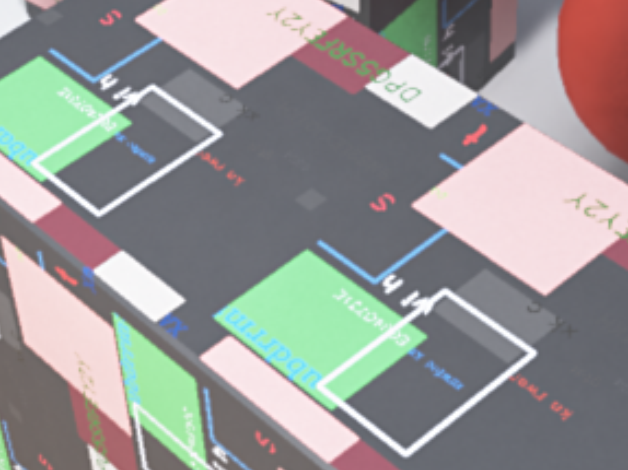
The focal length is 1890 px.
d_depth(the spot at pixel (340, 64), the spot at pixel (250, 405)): 4.6 cm.
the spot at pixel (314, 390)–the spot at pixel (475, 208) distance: 3.9 cm.
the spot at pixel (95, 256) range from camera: 26.4 cm.
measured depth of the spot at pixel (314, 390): 24.6 cm.
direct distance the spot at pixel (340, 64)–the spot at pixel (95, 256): 5.2 cm.
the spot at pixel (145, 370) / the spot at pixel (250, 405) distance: 2.5 cm.
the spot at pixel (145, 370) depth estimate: 26.5 cm.
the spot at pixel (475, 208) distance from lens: 26.8 cm.
